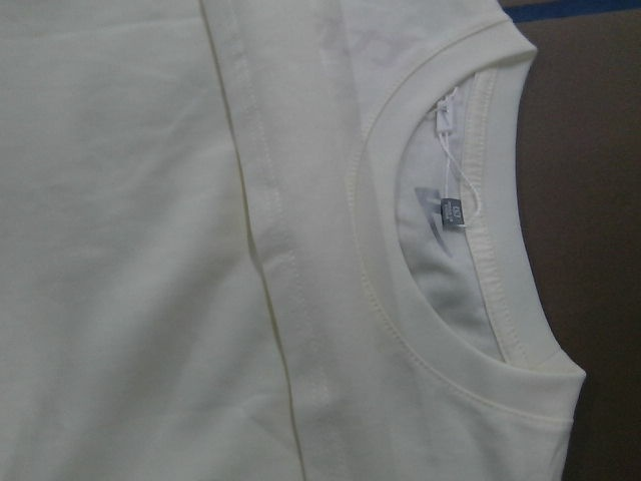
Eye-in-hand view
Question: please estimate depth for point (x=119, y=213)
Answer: 23.8 cm

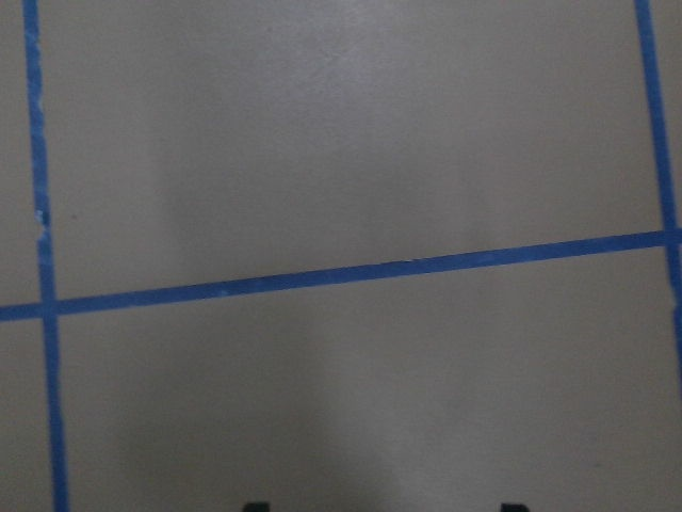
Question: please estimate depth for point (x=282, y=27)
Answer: 32.2 cm

